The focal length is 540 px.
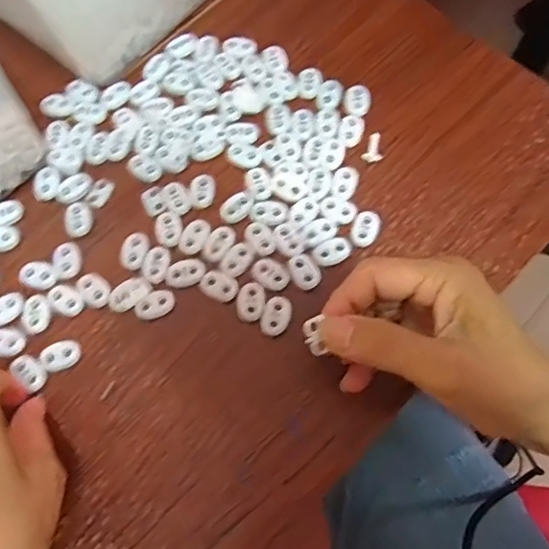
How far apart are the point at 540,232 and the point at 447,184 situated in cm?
6.5

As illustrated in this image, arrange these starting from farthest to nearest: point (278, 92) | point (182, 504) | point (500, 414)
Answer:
1. point (278, 92)
2. point (182, 504)
3. point (500, 414)

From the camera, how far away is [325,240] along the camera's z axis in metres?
0.332

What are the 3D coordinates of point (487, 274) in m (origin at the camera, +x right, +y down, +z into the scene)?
(0.130, 0.000, 0.334)

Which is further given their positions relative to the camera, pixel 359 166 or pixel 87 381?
pixel 359 166

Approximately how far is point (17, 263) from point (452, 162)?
0.935ft

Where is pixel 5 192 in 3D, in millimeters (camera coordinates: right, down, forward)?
(-175, -53, 354)

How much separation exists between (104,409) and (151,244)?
0.333ft

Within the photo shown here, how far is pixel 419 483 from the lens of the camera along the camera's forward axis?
39.8cm

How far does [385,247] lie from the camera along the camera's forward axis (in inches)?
13.12

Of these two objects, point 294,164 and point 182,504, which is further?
point 294,164

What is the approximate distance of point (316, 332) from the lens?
265 mm

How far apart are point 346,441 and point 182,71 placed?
10.48 inches

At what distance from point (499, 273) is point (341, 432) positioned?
0.137 metres

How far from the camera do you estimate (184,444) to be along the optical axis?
0.306 m

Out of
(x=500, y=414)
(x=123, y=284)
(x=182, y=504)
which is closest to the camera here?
(x=500, y=414)

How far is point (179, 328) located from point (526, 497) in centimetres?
29.8

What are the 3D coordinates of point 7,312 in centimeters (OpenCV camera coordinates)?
(-15.9, 2.3, 32.3)

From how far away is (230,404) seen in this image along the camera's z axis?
311mm

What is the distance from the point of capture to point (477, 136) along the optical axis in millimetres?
362

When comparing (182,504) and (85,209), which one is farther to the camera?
(85,209)

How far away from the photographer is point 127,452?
30.3cm

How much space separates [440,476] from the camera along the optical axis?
39.6 centimetres
